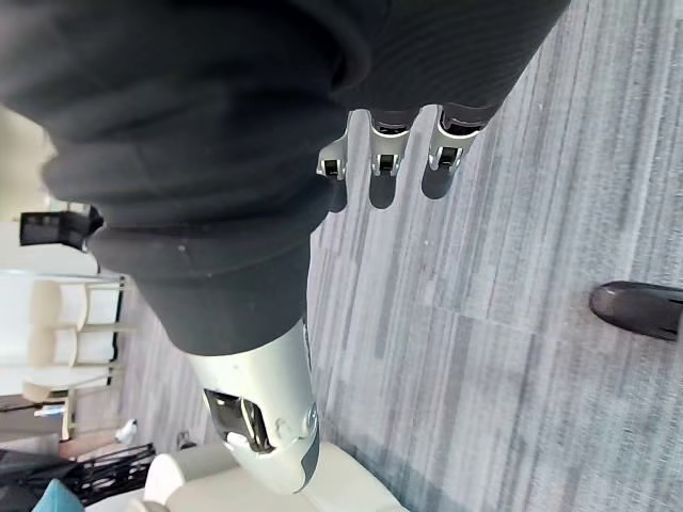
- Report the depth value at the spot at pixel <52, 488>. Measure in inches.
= 24
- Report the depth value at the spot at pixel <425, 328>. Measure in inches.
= 27
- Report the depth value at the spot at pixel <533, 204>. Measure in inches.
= 22
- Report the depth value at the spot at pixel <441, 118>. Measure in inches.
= 5
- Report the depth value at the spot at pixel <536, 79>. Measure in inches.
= 22
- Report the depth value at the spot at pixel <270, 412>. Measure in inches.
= 3
